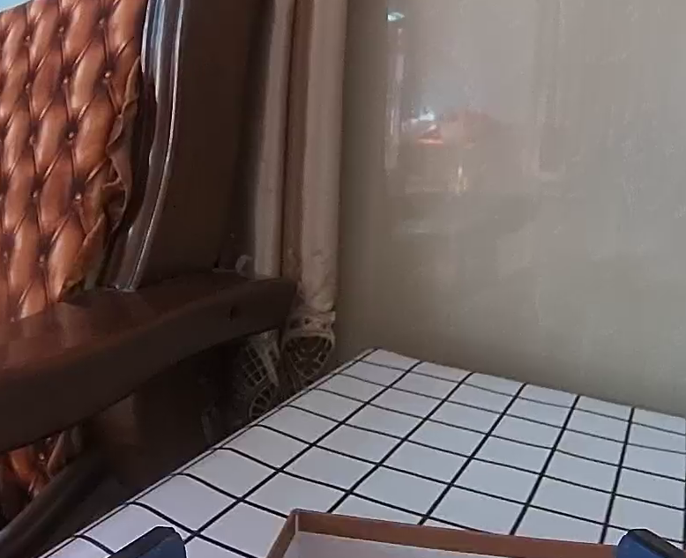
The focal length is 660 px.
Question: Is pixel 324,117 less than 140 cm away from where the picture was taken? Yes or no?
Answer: yes

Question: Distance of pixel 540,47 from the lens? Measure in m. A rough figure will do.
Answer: It's about 0.54 m away.

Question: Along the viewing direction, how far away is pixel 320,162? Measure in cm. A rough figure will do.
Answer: I'd estimate 61 cm.

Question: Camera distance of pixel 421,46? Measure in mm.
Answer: The camera is 585 mm from pixel 421,46.

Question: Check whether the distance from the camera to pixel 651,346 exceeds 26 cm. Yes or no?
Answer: yes

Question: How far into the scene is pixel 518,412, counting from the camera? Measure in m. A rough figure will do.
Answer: I'd say 0.48 m.

